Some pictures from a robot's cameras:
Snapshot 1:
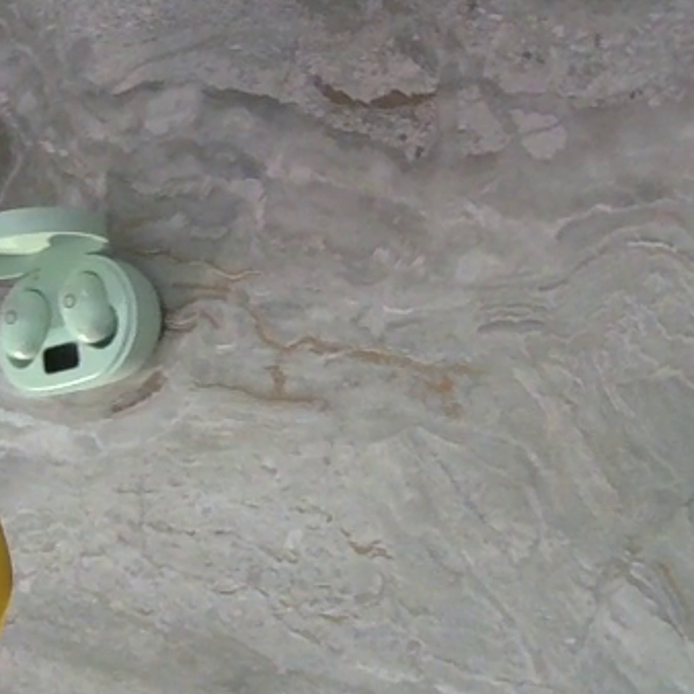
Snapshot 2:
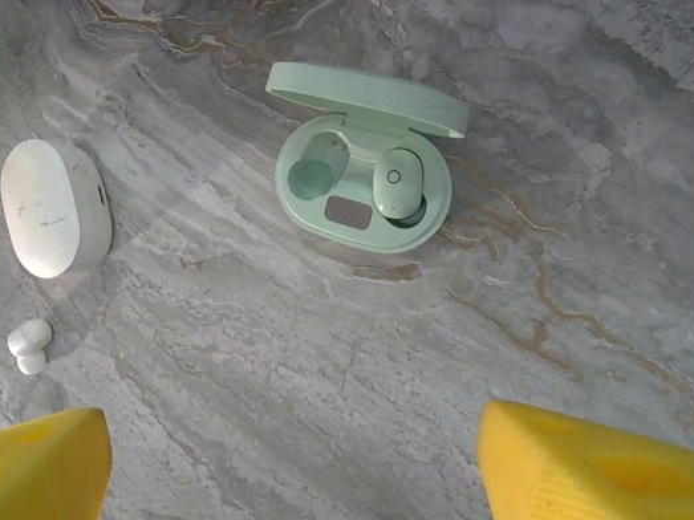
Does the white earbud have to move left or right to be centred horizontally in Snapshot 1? right
